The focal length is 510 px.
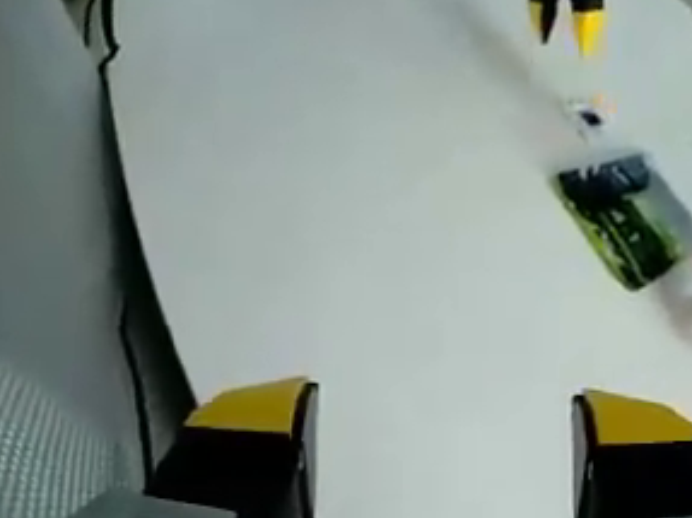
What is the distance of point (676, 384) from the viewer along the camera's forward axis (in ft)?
0.980

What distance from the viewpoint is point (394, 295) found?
28.7 centimetres

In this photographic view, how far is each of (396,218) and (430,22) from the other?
0.248m

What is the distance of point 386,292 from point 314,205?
67mm

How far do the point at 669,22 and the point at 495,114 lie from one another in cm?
62.9

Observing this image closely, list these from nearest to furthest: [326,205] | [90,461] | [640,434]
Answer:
[640,434] < [90,461] < [326,205]

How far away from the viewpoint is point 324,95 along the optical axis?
1.170 feet

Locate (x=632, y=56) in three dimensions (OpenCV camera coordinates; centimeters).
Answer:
(38.0, -26.2, 56.2)

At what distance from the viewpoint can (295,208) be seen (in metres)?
0.300

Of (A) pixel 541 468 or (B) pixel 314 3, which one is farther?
(B) pixel 314 3

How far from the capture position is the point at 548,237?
342mm

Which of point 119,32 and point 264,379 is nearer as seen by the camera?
point 264,379

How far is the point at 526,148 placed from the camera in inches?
15.30

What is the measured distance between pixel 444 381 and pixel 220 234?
0.144 meters

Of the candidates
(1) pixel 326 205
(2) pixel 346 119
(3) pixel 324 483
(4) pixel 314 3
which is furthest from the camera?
(4) pixel 314 3

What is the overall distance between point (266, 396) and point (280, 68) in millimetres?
303

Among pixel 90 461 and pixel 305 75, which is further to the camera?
pixel 305 75

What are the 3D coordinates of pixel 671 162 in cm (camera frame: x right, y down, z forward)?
(33.7, -9.0, 44.7)

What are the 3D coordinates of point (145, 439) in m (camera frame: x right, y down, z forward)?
(-0.096, 0.088, 0.220)

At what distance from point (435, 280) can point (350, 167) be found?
0.092 m

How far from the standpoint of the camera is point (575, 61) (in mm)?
497

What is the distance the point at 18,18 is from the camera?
0.618 ft

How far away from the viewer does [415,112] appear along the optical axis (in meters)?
0.373
